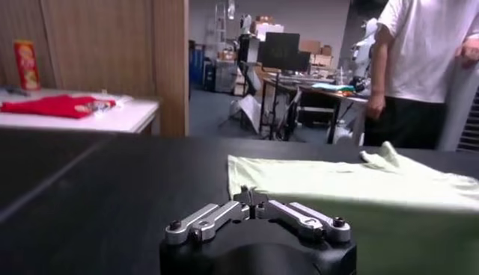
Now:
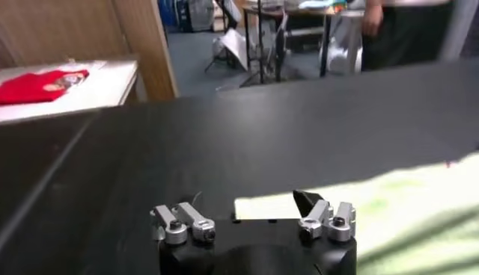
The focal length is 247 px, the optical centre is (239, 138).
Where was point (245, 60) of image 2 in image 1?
[258, 124]
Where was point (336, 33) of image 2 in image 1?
[345, 115]
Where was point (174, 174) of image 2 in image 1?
[168, 195]
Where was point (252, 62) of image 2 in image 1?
[264, 127]
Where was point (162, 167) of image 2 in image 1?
[159, 187]
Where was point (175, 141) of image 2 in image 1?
[176, 170]
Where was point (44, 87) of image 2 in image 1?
[75, 107]
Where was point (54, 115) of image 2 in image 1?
[75, 130]
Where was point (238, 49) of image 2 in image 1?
[252, 113]
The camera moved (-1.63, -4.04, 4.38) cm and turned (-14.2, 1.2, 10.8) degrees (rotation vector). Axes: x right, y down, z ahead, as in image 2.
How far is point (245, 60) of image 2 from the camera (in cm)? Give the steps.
Match in image 1: (258, 124)
Lens distortion: small
Without the rotation = (258, 124) rotated by (14.2, -1.2, -10.8) degrees = (245, 58)
Parallax in y = 58 - 60 = -2 px, too small to triangulate
Estimated depth ≈ 324.4 cm
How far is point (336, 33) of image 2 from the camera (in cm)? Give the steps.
Match in image 1: (345, 115)
Lens distortion: small
Without the rotation = (345, 115) rotated by (14.2, -1.2, -10.8) degrees = (333, 31)
Parallax in x = 333 - 336 = -3 px, too small to triangulate
Estimated depth ≈ 329.6 cm
